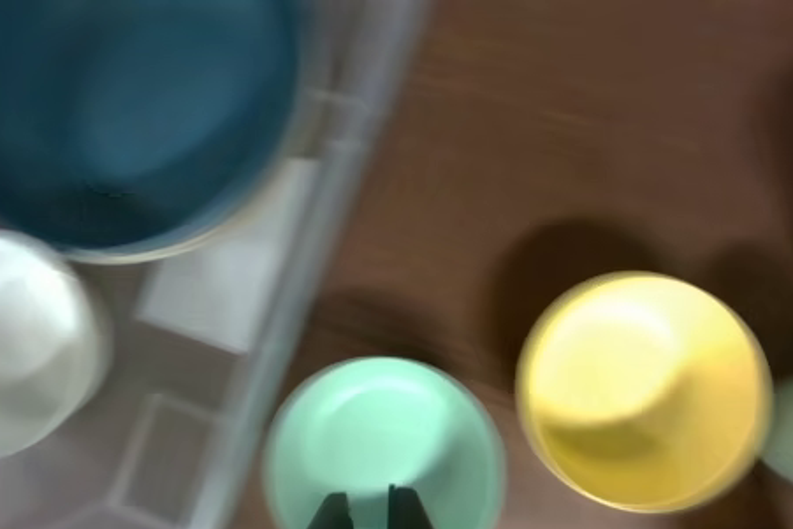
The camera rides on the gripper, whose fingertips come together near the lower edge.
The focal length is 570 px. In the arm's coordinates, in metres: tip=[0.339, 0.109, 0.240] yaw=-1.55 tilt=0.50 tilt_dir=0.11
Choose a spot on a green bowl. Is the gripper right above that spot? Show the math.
Green bowl: pixel (382, 424)
Where the gripper would land: (377, 402)
Gap right in the picture: about 0.003 m
Gap up in the picture: about -0.013 m
Picture right, in the arm's axes = (cos(yaw), sin(yaw)) = (cos(-1.55), sin(-1.55)) = (0.021, -1.000)
Picture up, in the arm's axes = (-sin(yaw), cos(yaw)) = (1.000, 0.021)
Move = gap right * picture right + gap up * picture up = 0.003 * (0.021, -1.000) + (-0.013) * (1.000, 0.021) = (-0.013, -0.003) m
New position = tip + move = (0.339, 0.109) + (-0.013, -0.003) = (0.326, 0.106) m
Distance to move = sqrt((-0.013)^2 + (-0.003)^2) = 0.013 m
Lined up (within 0.02 m)? 0.013 < 0.02, so yes
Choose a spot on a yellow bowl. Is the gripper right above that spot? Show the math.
Yellow bowl: pixel (644, 376)
Where the gripper would land: (377, 402)
Gap right in the picture: about 0.156 m
Gap up in the picture: about 0.016 m
Picture right, in the arm's axes = (cos(yaw), sin(yaw)) = (cos(-1.55), sin(-1.55)) = (0.021, -1.000)
Picture up, in the arm's axes = (-sin(yaw), cos(yaw)) = (1.000, 0.021)
Move = gap right * picture right + gap up * picture up = 0.156 * (0.021, -1.000) + 0.016 * (1.000, 0.021) = (0.019, -0.156) m
New position = tip + move = (0.339, 0.109) + (0.019, -0.156) = (0.358, -0.047) m
Distance to move = sqrt(0.019^2 + (-0.156)^2) = 0.157 m
Lined up (within 0.02 m)? 0.157 >= 0.02, so no
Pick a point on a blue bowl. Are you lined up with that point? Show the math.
Blue bowl: pixel (116, 99)
Where the gripper would land: (377, 402)
Gap right in the picture: about -0.154 m
Gap up in the picture: about 0.178 m
Picture right, in the arm's axes = (cos(yaw), sin(yaw)) = (cos(-1.55), sin(-1.55)) = (0.021, -1.000)
Picture up, in the arm's axes = (-sin(yaw), cos(yaw)) = (1.000, 0.021)
Move = gap right * picture right + gap up * picture up = -0.154 * (0.021, -1.000) + 0.178 * (1.000, 0.021) = (0.175, 0.158) m
New position = tip + move = (0.339, 0.109) + (0.175, 0.158) = (0.514, 0.267) m
Distance to move = sqrt(0.175^2 + 0.158^2) = 0.236 m
Lined up (within 0.02 m)? 0.236 >= 0.02, so no
